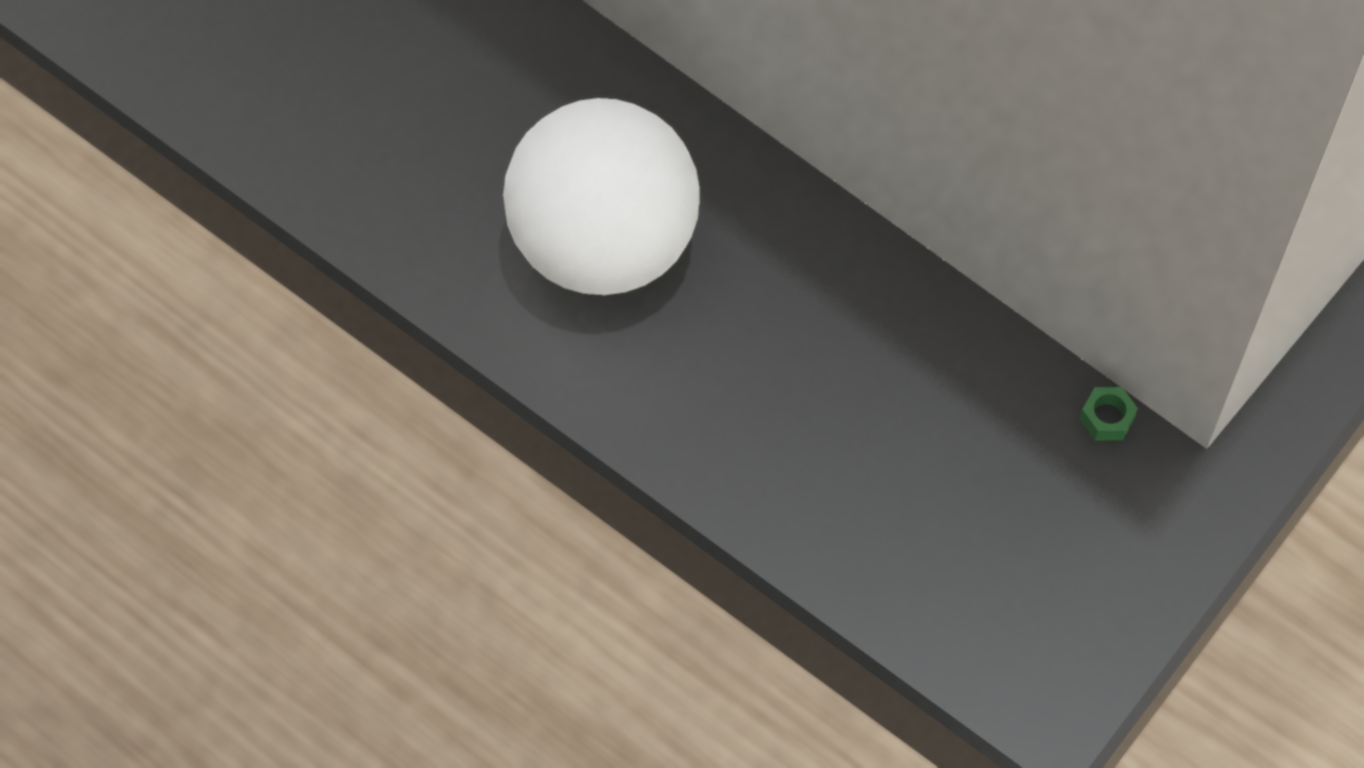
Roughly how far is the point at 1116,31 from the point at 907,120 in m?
0.083

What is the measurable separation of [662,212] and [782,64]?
1.65 inches

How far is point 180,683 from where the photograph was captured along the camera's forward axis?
131.2 centimetres

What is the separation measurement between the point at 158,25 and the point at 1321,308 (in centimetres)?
25.6

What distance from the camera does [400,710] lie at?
1305 millimetres

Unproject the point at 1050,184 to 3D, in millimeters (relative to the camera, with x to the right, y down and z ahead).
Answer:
(70, -38, 531)

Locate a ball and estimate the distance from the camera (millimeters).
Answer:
(601,196), 552 millimeters

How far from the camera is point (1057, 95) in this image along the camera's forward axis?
19.84 inches

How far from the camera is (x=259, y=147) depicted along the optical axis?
1.971ft

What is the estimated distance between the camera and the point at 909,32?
52.4 cm

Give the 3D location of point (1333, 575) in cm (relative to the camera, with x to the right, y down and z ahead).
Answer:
(30.8, 9.0, 132.8)

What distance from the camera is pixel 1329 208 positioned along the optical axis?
1.644 feet

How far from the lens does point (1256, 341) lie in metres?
0.531

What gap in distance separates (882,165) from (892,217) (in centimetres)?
1.8

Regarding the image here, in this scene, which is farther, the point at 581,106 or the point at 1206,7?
the point at 581,106

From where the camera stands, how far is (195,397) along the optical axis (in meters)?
1.373

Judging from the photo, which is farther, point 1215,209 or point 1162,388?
point 1162,388

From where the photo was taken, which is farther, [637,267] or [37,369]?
[37,369]
